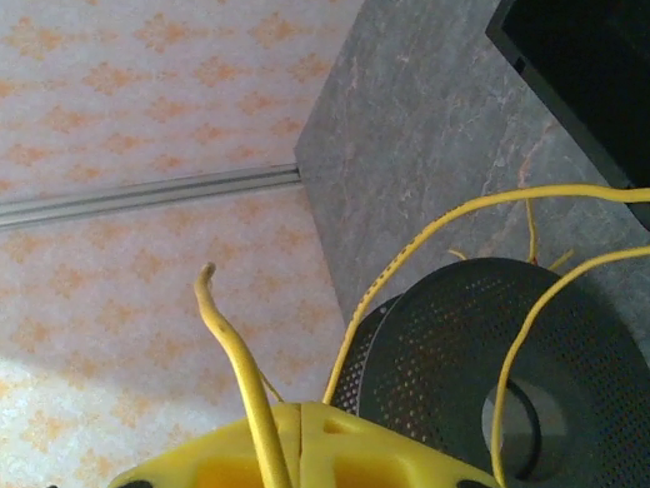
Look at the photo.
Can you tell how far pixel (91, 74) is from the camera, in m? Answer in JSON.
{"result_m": 0.535}
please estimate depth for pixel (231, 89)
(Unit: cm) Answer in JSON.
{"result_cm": 63.8}
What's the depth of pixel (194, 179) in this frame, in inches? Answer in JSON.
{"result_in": 32.8}
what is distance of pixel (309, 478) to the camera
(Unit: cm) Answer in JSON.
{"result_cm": 6.5}
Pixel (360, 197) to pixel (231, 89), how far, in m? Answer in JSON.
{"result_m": 0.221}
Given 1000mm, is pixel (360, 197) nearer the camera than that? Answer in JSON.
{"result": true}
